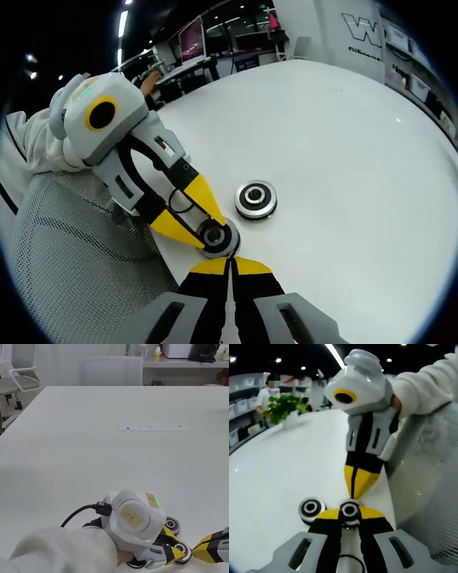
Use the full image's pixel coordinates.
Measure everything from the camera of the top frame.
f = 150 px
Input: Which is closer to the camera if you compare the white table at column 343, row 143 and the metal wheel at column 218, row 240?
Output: The metal wheel.
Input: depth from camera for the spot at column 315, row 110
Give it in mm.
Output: 254 millimetres.
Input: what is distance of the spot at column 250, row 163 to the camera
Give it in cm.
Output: 20.1 centimetres.
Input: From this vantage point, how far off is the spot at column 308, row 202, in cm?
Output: 14.7 centimetres.
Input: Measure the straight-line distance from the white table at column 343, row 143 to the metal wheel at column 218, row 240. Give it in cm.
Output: 22.7 centimetres.
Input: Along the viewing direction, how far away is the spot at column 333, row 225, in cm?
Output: 12.5 centimetres.
